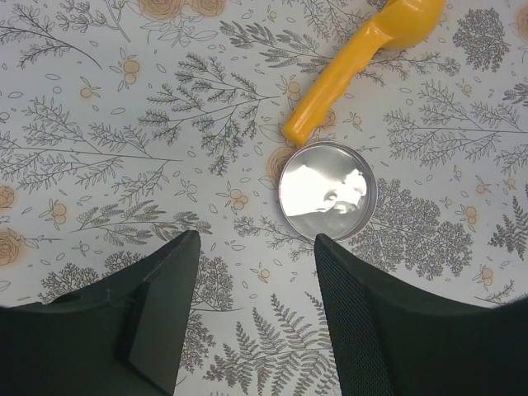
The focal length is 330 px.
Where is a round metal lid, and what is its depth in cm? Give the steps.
Pixel: (327, 186)
Edges: (279, 190), (376, 190)
Size in the image = 376 - 279 = 97 px
Physical size ≈ 8.8 cm
Depth = focal length * physical size / size in the image = 330 * 8.8 / 97 = 29.9 cm
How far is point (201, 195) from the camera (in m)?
0.272
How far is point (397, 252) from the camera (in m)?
0.292
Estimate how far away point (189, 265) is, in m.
0.134
